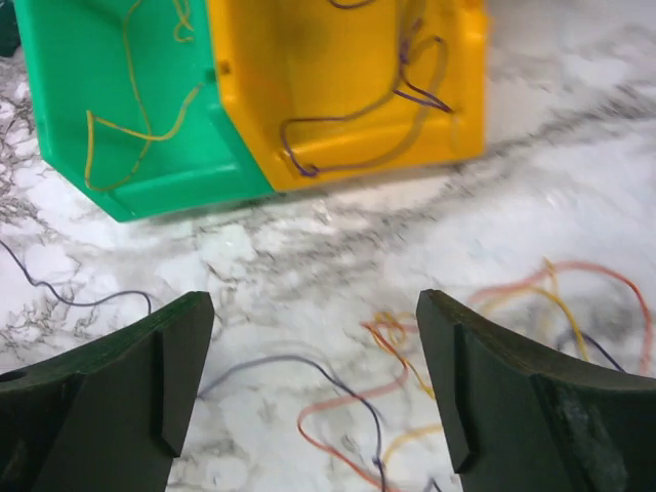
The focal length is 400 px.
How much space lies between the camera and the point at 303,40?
25.7 cm

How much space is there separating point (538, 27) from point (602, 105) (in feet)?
0.193

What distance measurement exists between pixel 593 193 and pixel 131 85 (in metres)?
0.316

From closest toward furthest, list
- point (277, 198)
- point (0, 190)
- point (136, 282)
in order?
point (277, 198)
point (136, 282)
point (0, 190)

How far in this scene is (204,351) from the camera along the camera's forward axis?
132 mm

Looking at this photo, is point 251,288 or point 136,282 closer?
point 251,288

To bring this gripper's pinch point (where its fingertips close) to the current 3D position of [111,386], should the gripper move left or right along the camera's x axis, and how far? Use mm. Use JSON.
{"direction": "left", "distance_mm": 37}

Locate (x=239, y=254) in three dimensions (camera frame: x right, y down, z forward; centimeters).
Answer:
(-6.5, 0.5, 28.7)

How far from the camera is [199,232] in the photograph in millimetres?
295

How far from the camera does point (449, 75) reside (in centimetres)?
19.5

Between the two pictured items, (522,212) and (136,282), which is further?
(136,282)

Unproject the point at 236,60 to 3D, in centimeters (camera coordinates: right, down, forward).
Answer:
(-4.5, -9.0, 19.2)

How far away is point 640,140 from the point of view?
22.2 cm

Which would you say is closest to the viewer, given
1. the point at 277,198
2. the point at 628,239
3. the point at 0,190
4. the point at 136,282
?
the point at 628,239

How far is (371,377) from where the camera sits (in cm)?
26.3

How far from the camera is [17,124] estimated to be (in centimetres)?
34.0

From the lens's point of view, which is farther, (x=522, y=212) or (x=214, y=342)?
(x=214, y=342)

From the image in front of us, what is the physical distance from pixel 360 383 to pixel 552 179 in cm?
17.3

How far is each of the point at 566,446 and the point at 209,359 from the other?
0.895 feet

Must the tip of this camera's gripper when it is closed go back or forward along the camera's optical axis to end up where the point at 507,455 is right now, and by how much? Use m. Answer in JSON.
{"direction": "back", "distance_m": 0.076}

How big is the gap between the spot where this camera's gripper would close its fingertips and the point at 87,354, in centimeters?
7.8

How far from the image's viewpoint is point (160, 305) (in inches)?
11.99

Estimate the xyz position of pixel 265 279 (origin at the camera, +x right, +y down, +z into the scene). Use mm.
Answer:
(-45, 22, 282)

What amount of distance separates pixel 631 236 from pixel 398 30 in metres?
0.180

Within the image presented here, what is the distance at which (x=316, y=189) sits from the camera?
0.271 metres

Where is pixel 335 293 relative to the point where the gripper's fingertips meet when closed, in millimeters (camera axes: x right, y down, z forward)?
(9, 11, 119)

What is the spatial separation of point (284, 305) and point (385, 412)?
97mm
